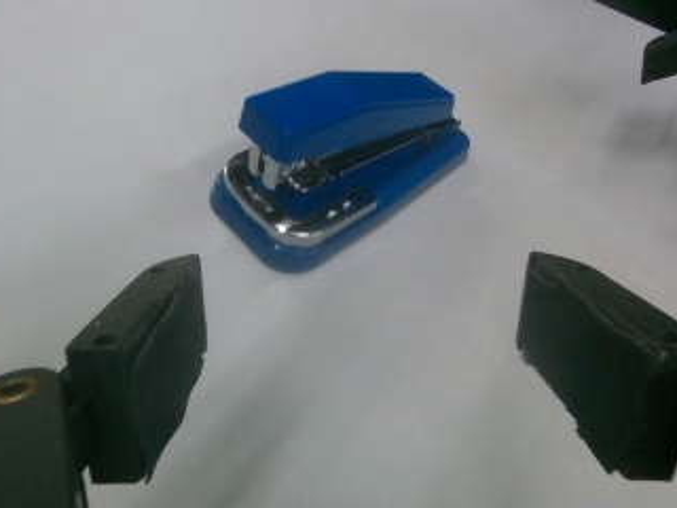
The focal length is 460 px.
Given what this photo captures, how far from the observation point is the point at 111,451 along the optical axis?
66mm

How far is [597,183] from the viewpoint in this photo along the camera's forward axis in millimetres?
260

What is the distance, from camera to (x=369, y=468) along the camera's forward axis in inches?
5.38

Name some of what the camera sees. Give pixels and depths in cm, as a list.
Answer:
- stapler [343, 161]: 18.2 cm

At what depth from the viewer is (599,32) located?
41.2 centimetres

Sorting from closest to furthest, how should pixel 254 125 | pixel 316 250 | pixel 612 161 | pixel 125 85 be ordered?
pixel 254 125 → pixel 316 250 → pixel 125 85 → pixel 612 161

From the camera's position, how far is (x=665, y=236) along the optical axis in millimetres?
243

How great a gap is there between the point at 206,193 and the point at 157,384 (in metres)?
0.130

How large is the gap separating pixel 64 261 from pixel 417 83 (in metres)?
0.161

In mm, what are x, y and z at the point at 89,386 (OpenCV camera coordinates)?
(-35, 19, 63)

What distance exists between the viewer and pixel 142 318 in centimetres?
7.1

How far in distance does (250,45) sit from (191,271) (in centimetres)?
22.4

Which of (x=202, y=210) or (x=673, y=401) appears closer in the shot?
(x=673, y=401)

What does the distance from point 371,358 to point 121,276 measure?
9.2 cm

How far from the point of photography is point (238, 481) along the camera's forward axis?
126 mm

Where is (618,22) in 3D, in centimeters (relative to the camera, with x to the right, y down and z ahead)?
(26.5, -22.0, 44.4)

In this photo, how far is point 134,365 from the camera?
0.213 ft

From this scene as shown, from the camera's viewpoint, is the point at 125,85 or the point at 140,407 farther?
the point at 125,85
